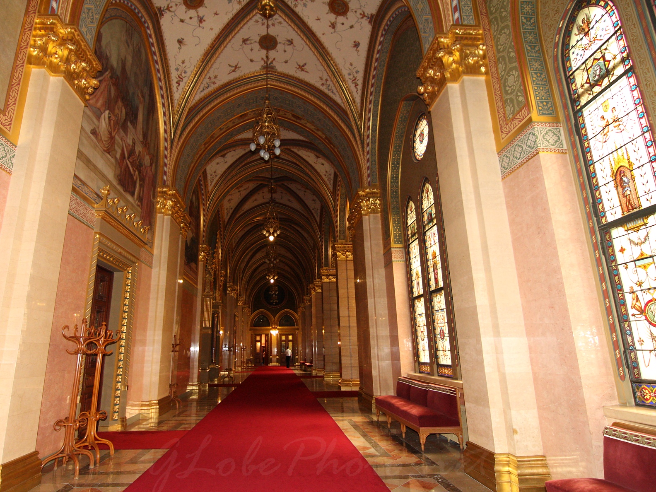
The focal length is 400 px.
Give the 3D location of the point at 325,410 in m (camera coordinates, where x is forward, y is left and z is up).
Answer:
(8.89, 0.05, -3.69)

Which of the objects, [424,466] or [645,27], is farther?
[424,466]

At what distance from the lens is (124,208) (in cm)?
717

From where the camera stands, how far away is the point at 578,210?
3684mm

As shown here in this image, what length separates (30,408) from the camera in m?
3.94

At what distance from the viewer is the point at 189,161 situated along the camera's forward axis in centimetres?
1104

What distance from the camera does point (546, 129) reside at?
12.9 feet

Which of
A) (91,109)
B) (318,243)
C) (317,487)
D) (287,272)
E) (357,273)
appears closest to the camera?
(317,487)

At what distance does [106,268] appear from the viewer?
690 centimetres

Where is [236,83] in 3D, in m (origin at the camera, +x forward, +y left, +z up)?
(10.55, 2.44, 4.35)

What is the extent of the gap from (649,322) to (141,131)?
8.79 m

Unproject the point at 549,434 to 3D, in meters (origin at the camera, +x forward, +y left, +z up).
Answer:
(3.63, -2.04, -1.74)

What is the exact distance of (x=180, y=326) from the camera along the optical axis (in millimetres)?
11318

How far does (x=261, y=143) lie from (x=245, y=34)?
3863 millimetres

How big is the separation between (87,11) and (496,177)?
5.58 metres

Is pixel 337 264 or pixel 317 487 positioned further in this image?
pixel 337 264

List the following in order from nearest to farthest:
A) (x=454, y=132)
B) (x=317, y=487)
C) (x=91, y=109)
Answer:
1. (x=317, y=487)
2. (x=454, y=132)
3. (x=91, y=109)

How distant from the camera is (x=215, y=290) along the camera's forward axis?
19.0 m

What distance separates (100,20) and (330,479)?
652cm

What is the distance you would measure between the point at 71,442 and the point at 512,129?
6097 millimetres

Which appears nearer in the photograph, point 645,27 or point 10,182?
point 645,27

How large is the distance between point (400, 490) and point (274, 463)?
66.6 inches

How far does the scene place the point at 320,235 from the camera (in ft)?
64.4
